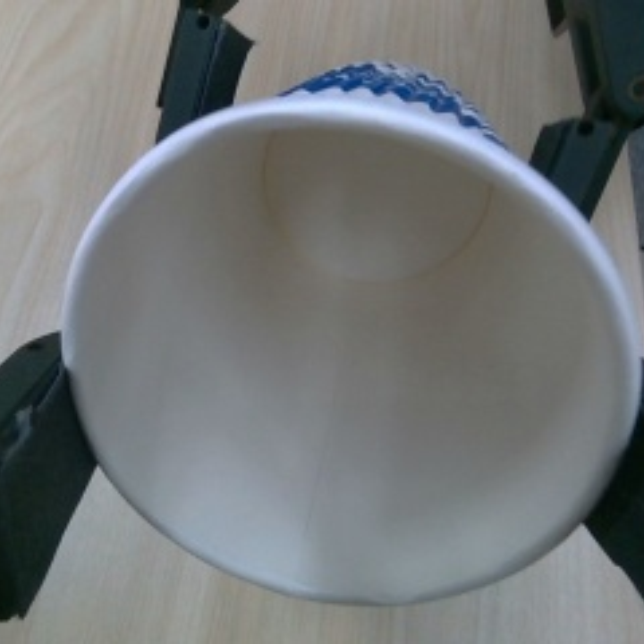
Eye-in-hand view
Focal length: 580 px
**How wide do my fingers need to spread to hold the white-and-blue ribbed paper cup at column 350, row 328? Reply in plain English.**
The white-and-blue ribbed paper cup at column 350, row 328 has a width of 7.3 centimetres.

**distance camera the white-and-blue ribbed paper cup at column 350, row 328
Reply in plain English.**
The white-and-blue ribbed paper cup at column 350, row 328 has a depth from the camera of 13.2 centimetres.

